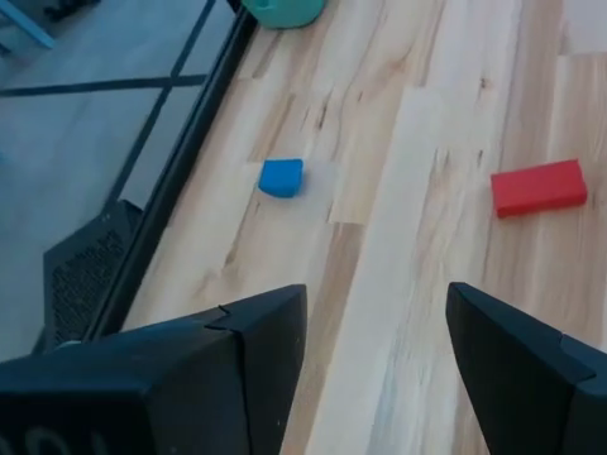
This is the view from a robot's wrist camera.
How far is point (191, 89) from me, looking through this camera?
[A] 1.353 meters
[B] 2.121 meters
[B]
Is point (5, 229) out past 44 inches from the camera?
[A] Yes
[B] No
[A]
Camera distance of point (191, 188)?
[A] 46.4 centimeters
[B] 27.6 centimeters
[A]
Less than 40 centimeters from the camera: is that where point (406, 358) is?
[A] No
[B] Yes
[B]
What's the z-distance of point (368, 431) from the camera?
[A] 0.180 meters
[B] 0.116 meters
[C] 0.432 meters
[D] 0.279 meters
[D]
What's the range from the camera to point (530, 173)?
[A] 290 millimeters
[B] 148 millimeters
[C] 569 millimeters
[A]
